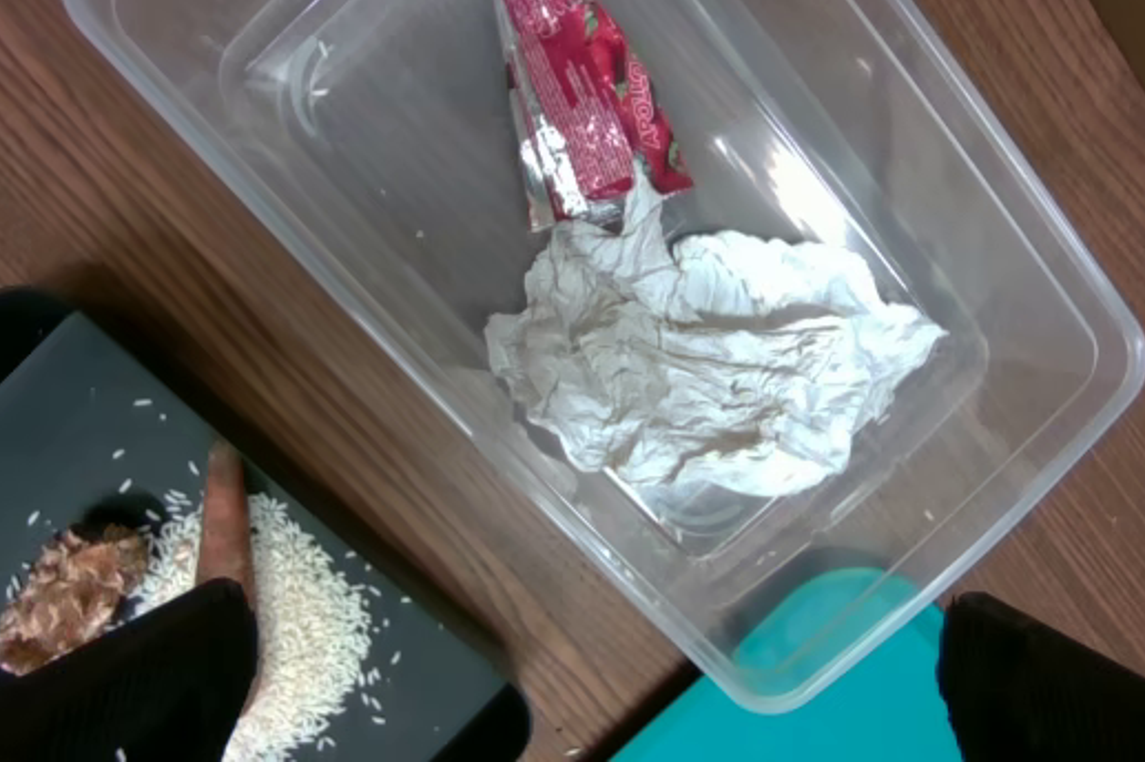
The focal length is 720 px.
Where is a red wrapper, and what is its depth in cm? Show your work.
Pixel: (594, 129)
Edges: (511, 100), (649, 78)
Apparent size = sqrt((649 - 511)^2 + (100 - 78)^2) = 140 px
Physical size ≈ 5.4 cm
Distance = focal length * physical size / apparent size = 720 * 5.4 / 140 = 27.8 cm
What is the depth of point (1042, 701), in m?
0.075
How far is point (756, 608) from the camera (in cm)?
33.9
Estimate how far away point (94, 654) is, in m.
0.070
